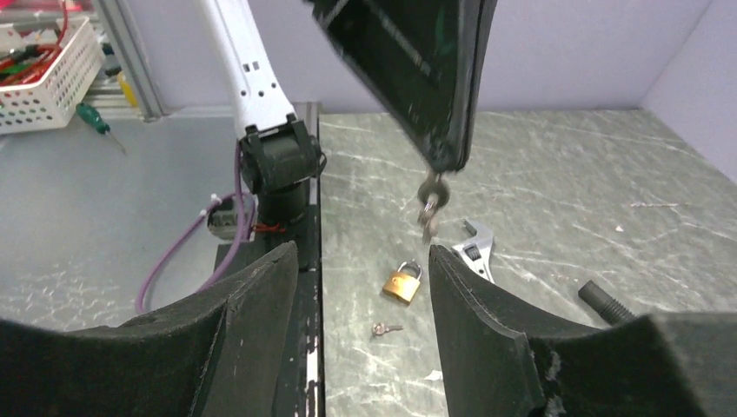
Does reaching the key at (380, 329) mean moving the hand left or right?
right
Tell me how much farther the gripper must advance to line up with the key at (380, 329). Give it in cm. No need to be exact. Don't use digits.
eight centimetres
